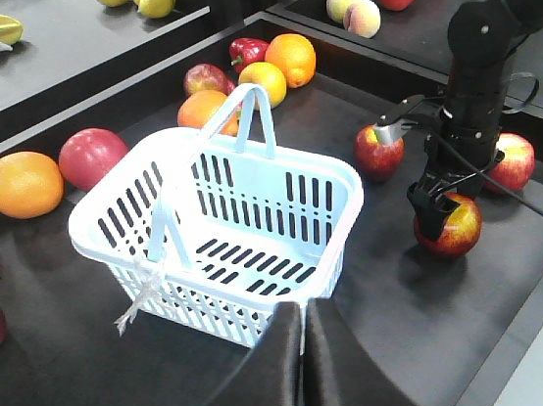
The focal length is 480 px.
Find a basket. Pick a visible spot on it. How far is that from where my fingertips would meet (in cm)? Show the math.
Where the fingertips would meet: pixel (303, 330), depth ~ 12.0 cm
Basket: pixel (217, 227), depth ~ 66.2 cm
Forward = object depth - fingertip depth = 66.2 - 12.0 = 54.2 cm
Right of the fingertips ~ -11.7 cm
Down from the fingertips ~ -0.6 cm
Distance = sqrt(forward**2 + right**2 + down**2) = sqrt(54.2**2 + (-11.7)**2 + (-0.6)**2) = 55.5 cm
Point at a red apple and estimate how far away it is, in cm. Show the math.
Position in the image: (377, 160)
Edge pixels: (353, 145), (398, 165)
Apparent span = sqrt((398 - 353)**2 + (165 - 145)**2) = 49 px
True span ~ 6.8 cm
Depth = focal length * true span / apparent span = 480 * 6.8 / 49 = 66.6 cm
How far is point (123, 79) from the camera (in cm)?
91.3
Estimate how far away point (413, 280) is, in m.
0.590
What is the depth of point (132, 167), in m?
0.545
